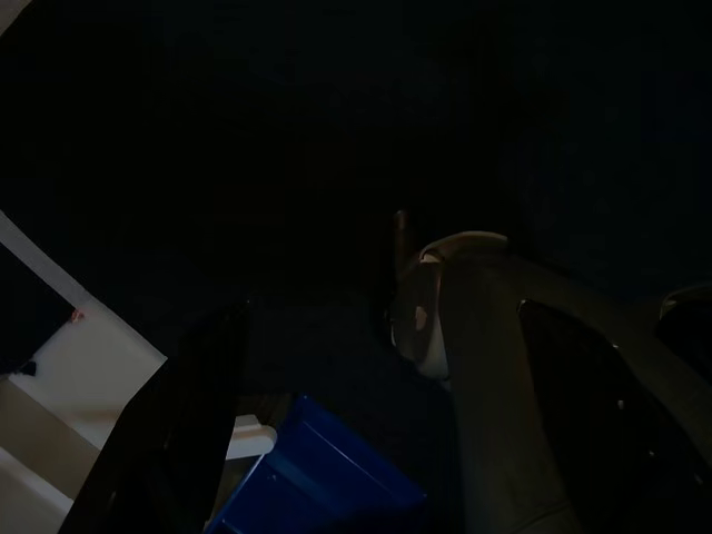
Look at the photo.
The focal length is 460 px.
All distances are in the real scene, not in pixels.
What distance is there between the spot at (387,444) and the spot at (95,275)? 48.6 centimeters
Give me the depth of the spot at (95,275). 61.5 centimeters
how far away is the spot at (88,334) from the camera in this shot 63.4 centimeters
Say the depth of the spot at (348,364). 66.8 centimeters
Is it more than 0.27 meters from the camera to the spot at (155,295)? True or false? True
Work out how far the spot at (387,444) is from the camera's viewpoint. 69.3 centimeters
